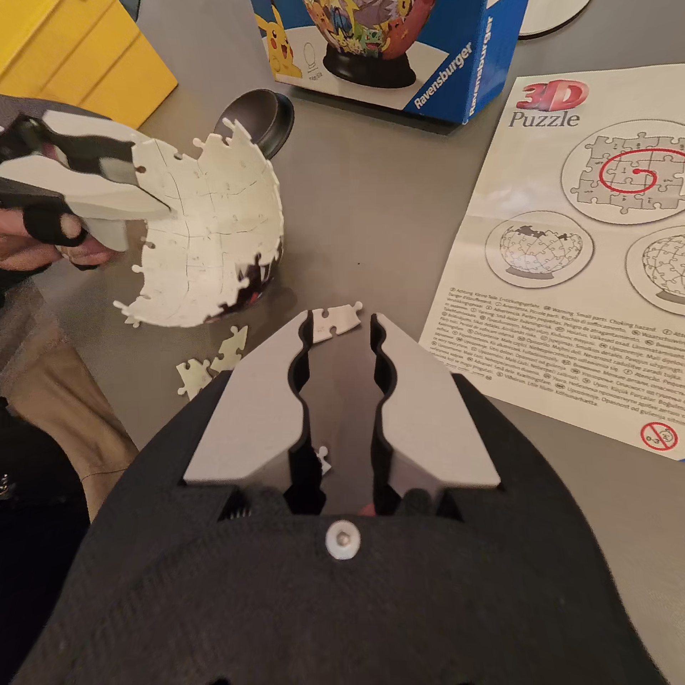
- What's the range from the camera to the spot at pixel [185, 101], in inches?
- 13.3 inches
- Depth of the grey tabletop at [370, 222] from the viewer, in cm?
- 20.7 centimeters
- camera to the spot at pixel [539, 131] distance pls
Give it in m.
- 0.178 meters
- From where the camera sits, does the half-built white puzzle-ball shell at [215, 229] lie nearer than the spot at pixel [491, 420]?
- no
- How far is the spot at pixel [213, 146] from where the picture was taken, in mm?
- 189 millimeters
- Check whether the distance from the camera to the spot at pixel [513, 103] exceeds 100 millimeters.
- yes
